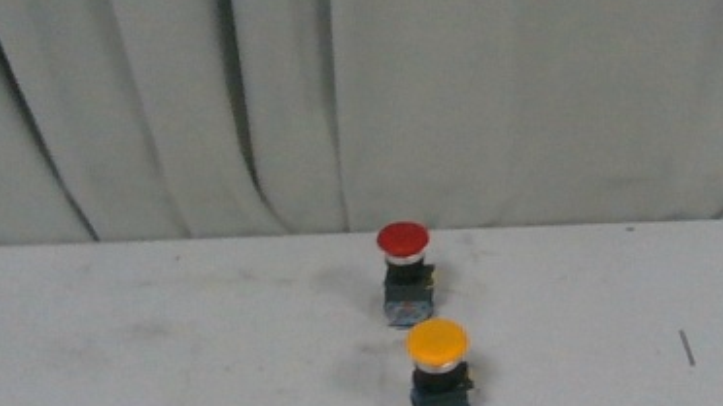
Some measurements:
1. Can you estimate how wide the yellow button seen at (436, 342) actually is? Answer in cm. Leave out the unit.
3.5
